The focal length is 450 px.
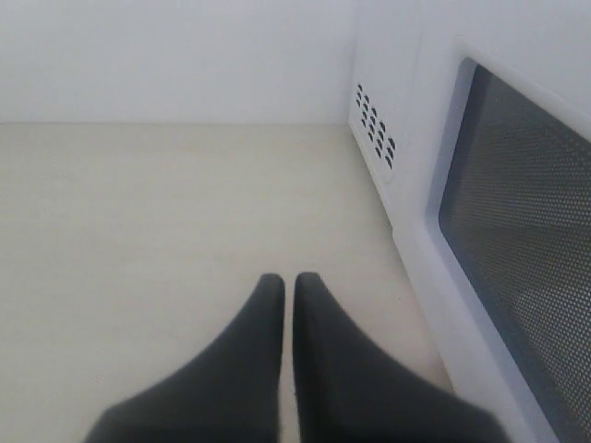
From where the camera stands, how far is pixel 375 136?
0.487m

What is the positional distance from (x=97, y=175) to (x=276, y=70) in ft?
0.867

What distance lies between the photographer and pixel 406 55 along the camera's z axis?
387mm

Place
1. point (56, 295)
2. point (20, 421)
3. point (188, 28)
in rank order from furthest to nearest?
1. point (188, 28)
2. point (56, 295)
3. point (20, 421)

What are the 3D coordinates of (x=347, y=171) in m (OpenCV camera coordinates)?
(0.067, -0.037, 0.561)

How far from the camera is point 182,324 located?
13.85 inches

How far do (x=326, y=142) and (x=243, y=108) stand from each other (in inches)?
5.05

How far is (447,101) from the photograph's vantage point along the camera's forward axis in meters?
0.311

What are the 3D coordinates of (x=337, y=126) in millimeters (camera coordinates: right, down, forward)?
(65, -110, 671)

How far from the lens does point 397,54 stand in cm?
41.3

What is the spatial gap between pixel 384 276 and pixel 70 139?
45.6 centimetres

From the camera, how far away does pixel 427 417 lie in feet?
0.181

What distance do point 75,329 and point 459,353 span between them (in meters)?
0.274

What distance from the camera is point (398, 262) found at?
0.419 metres

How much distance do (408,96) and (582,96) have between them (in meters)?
0.201

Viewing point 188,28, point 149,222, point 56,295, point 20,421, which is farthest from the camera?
point 188,28

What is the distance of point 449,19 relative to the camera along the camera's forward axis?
11.96 inches

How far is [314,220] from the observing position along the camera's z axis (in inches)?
18.58

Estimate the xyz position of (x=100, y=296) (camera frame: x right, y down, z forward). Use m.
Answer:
(-0.158, 0.078, 0.374)

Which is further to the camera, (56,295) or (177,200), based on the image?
(177,200)

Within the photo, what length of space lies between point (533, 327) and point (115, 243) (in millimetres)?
353

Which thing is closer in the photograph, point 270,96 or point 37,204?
point 37,204

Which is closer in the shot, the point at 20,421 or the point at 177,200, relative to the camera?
the point at 20,421
